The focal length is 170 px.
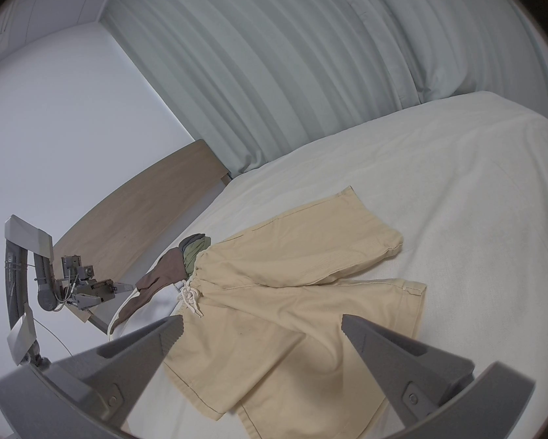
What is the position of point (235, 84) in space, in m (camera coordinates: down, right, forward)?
(-0.943, -0.247, 0.993)

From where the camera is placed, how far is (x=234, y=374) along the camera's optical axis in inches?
6.36

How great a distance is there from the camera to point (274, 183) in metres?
0.749

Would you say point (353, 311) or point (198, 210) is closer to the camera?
point (353, 311)

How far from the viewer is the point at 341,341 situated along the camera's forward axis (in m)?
0.149

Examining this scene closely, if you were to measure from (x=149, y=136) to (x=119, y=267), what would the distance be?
975mm

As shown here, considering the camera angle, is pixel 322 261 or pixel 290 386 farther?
pixel 322 261

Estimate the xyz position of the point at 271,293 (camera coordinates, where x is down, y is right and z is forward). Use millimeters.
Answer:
(114, -3, 248)

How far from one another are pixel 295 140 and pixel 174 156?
2.944ft

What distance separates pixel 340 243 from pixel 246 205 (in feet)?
1.687

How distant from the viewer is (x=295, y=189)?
0.565 m

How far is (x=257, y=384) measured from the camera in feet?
0.492

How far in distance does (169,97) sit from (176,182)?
76.8 cm

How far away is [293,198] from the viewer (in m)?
0.526

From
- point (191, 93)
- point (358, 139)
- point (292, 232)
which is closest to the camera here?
point (292, 232)

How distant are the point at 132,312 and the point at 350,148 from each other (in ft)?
3.246

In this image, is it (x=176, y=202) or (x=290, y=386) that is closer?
(x=290, y=386)

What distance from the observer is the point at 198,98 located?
3.558 feet

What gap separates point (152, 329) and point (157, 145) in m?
1.469

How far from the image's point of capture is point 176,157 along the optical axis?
1.133m

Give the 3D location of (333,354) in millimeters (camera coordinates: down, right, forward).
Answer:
(140, 65, 142)

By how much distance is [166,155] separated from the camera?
1133 millimetres

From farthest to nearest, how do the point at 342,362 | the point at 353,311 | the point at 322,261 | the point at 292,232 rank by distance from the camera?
1. the point at 292,232
2. the point at 322,261
3. the point at 353,311
4. the point at 342,362
